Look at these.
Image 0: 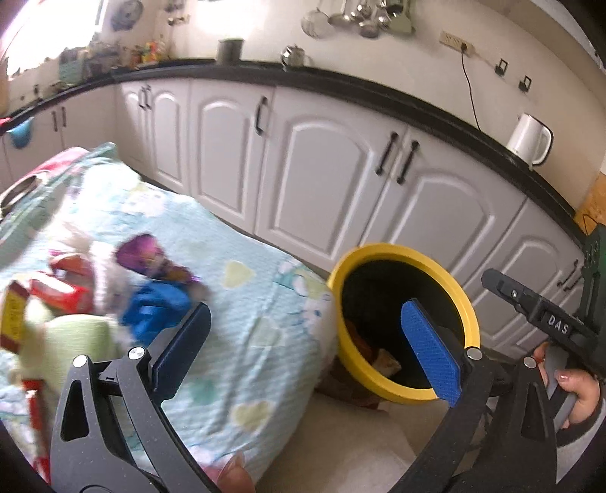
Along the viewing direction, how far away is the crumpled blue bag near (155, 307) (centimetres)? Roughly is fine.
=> 15
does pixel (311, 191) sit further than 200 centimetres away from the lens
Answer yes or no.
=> No
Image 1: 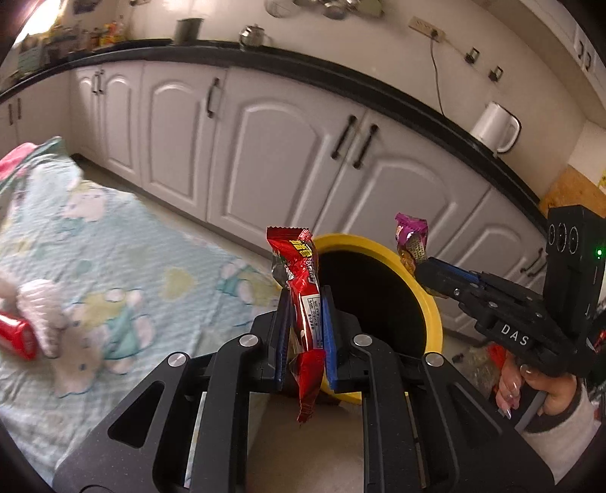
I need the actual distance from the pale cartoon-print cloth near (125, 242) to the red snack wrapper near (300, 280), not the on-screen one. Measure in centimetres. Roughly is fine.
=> 20
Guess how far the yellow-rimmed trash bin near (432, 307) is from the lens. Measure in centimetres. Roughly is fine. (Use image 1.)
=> 34
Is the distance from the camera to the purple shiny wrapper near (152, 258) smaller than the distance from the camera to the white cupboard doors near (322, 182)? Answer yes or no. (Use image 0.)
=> Yes
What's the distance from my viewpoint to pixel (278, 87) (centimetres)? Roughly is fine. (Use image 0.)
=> 58
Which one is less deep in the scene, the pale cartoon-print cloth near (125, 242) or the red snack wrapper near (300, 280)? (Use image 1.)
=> red snack wrapper
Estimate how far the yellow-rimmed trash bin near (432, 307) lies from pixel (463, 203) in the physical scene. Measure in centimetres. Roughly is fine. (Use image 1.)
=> 37
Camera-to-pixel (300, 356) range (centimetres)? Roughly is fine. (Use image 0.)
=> 18
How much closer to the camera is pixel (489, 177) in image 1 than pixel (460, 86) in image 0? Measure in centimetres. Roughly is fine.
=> 24
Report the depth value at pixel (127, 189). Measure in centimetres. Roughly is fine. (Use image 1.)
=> 94
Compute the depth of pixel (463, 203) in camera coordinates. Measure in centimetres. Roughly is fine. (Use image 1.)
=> 53
